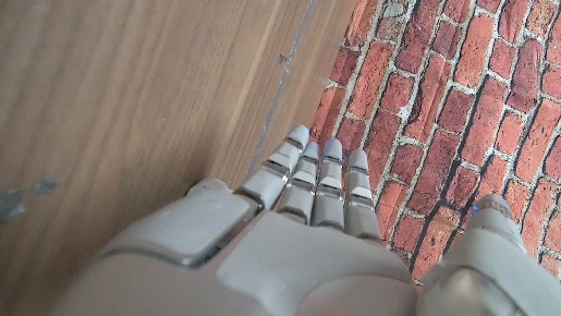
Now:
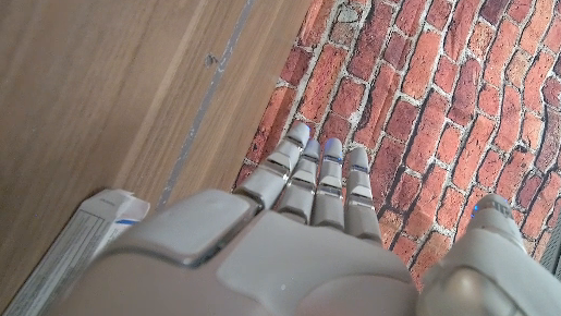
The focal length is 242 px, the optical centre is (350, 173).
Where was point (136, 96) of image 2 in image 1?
[229, 92]
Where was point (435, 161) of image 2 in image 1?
[494, 153]
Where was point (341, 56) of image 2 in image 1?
[388, 51]
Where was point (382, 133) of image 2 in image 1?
[435, 126]
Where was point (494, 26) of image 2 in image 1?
[556, 0]
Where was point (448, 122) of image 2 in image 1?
[507, 109]
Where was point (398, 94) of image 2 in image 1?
[450, 84]
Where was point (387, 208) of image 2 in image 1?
[442, 204]
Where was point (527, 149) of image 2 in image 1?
out of view
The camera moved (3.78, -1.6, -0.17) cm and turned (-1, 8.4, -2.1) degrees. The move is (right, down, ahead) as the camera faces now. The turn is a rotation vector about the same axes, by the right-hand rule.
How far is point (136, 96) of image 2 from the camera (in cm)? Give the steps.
Same point in image 1: (229, 92)
Lens distortion: small, but non-square pixels can throw off triangulation
Depth by eye ≈ 18.9 cm
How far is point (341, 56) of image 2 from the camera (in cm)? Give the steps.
Same point in image 1: (388, 51)
Lens distortion: small, but non-square pixels can throw off triangulation
Depth by eye ≈ 58.0 cm
